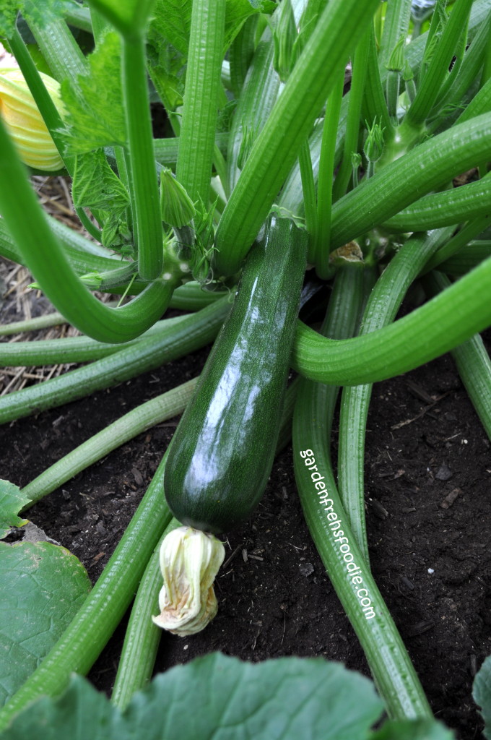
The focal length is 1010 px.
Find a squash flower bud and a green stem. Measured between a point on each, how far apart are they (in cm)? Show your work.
Squash flower bud: at (188, 580), depth ≈ 59.2 cm
Green stem: at (349, 560), depth ≈ 62.3 cm
Gap across the image ≈ 9.7 cm
Depth gap = 62.3 - 59.2 = 3.1 cm
Distance = sqrt(gap across the image^2 + depth gap^2) = sqrt(9.7^2 + 3.1^2) = 10.2 cm
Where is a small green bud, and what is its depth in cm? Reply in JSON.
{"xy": [175, 201], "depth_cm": 59.0}
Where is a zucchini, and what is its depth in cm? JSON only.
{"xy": [240, 392], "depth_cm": 61.8}
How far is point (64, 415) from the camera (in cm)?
80.2
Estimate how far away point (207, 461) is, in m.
0.602
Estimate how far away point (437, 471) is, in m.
0.731
